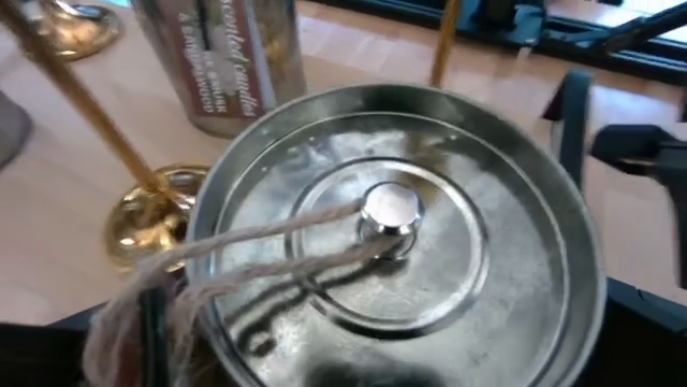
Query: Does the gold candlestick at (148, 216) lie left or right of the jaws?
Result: Left
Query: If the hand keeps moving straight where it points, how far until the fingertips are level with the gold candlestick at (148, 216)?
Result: 0.05 m
